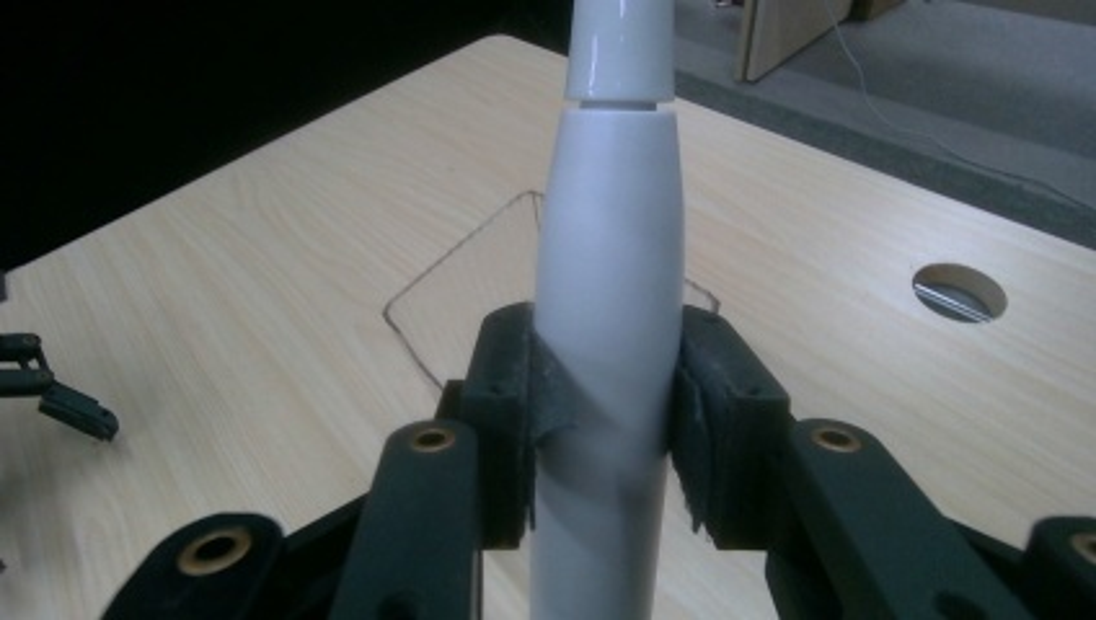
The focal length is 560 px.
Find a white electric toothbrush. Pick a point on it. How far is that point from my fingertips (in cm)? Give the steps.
Where the fingertips would meet: at (590, 353), depth ≈ 11.2 cm
White electric toothbrush: at (611, 262), depth ≈ 8.3 cm
Forward = object depth - fingertip depth = 8.3 - 11.2 = -2.9 cm
Right of the fingertips ≈ 0.1 cm
Down from the fingertips ≈ -1.6 cm
Straight-line distance = √(forward² + right² + down²) = √((-2.9)² + 0.1² + (-1.6)²) = 3.3 cm
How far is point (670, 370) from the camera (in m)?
0.091
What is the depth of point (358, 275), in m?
0.410
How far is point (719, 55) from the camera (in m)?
1.708
